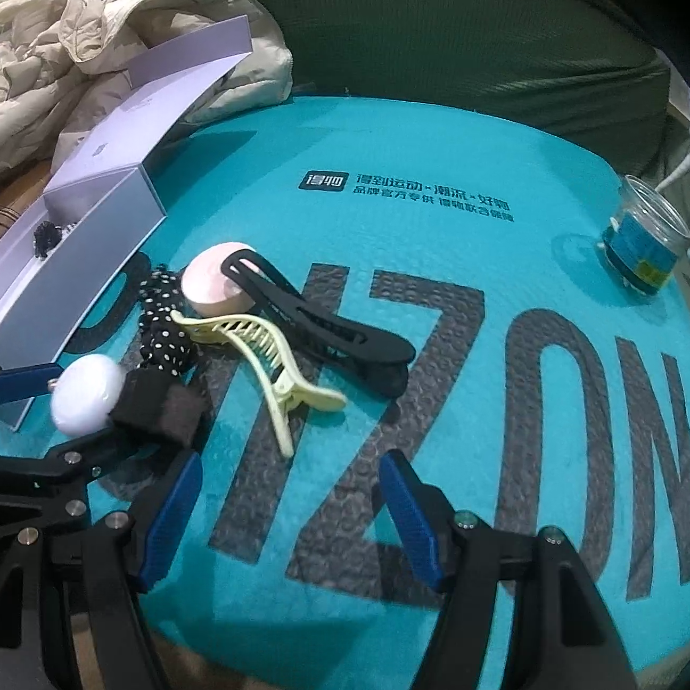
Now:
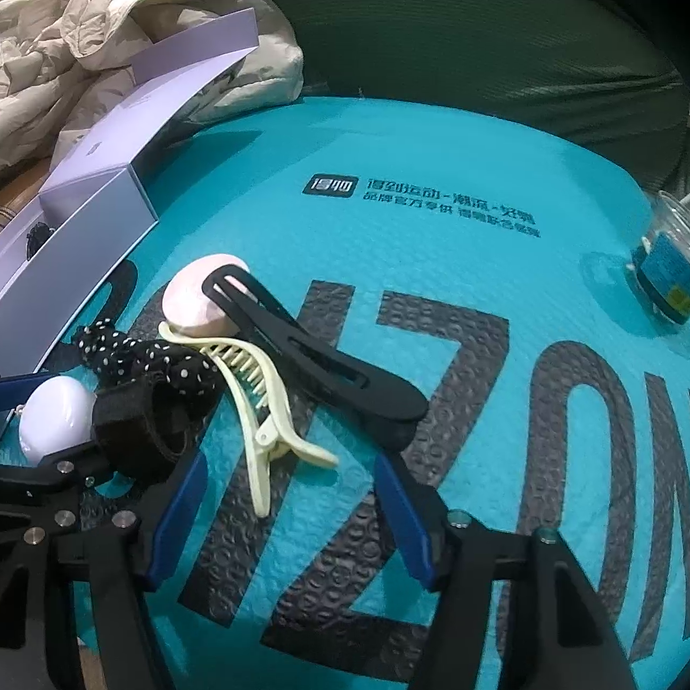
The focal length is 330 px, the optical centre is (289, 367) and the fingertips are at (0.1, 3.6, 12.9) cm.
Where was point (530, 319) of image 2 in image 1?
[504, 290]
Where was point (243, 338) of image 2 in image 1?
[255, 313]
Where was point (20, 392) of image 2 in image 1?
[32, 382]
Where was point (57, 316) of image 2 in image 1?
[75, 306]
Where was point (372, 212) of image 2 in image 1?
[362, 204]
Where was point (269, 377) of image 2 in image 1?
[280, 341]
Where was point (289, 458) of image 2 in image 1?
[302, 408]
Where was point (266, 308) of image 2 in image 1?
[276, 285]
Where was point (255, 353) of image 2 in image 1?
[266, 325]
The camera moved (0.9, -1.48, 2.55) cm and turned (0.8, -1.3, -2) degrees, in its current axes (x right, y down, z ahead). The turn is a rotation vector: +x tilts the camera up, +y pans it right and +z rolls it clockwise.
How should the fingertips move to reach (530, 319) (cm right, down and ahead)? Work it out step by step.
In image 1: (504, 290)
Lens distortion: too large to triangulate
Depth ≈ 14.4 cm
Right of the camera ≈ 13.2 cm
Down from the camera ≈ -2.7 cm
Offset = (right, down, depth) - fingertips = (13.2, -2.7, 14.4) - (0.1, 3.6, 12.9) = (13.1, -6.3, 1.5) cm
Between the fingers? no
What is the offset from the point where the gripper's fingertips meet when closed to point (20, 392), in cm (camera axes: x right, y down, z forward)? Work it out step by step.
In image 1: (32, 382)
Lens distortion: too large to triangulate
Depth ≈ 14.7 cm
Right of the camera ≈ -16.0 cm
Down from the camera ≈ 1.5 cm
Offset = (right, down, depth) - fingertips = (-16.0, 1.5, 14.7) - (0.1, 3.6, 12.9) = (-16.1, -2.1, 1.8) cm
Between the fingers? no
